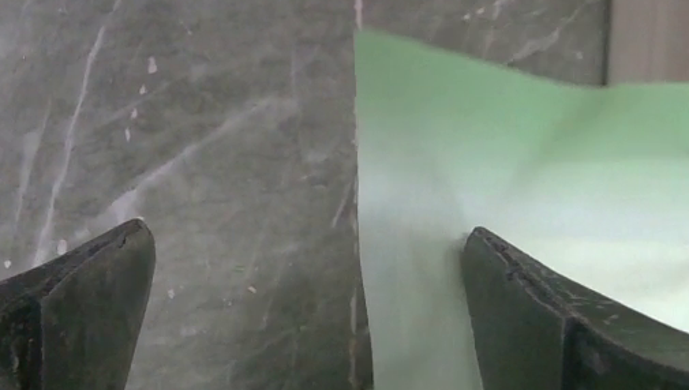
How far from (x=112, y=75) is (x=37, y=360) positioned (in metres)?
0.169

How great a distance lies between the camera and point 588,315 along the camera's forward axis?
0.298ft

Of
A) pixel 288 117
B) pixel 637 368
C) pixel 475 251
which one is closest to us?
pixel 637 368

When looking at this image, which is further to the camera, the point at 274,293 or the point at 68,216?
the point at 274,293

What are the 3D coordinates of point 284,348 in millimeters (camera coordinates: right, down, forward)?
(-29, 74, 287)

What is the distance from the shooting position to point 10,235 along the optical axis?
0.224 meters

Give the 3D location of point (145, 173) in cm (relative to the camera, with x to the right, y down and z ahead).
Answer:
(-8.4, -0.9, 24.6)

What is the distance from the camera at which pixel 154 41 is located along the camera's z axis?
0.795 feet

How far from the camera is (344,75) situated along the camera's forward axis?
28.8 centimetres

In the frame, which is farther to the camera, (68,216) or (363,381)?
(363,381)

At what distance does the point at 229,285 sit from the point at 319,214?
5.5 centimetres

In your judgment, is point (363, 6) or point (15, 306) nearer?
point (15, 306)

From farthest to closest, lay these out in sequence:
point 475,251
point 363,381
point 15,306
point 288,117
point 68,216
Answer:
1. point 363,381
2. point 288,117
3. point 68,216
4. point 475,251
5. point 15,306

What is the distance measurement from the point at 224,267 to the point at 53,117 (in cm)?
9.6

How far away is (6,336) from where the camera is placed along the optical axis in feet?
0.270

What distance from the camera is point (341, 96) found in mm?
288

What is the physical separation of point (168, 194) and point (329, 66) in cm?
9.8

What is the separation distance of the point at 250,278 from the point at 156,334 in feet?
0.156

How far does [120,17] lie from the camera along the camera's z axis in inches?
9.25

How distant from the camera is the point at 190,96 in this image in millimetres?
252

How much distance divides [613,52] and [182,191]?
280 mm

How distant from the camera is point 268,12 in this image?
265 mm

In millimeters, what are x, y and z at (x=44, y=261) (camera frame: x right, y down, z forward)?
(-119, 26, 231)
